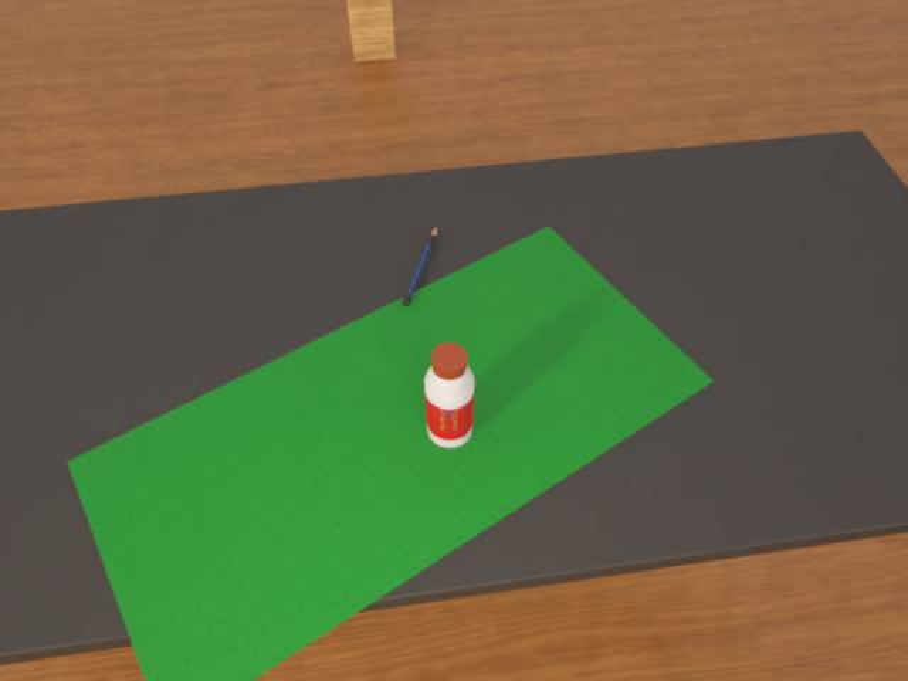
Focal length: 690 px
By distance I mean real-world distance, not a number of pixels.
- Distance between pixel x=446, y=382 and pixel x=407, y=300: 0.199 meters
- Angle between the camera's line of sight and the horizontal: 53 degrees
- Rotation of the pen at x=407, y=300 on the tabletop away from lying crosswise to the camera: 75 degrees
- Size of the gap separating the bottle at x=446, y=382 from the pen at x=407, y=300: 0.136 meters
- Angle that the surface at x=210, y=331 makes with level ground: 0 degrees
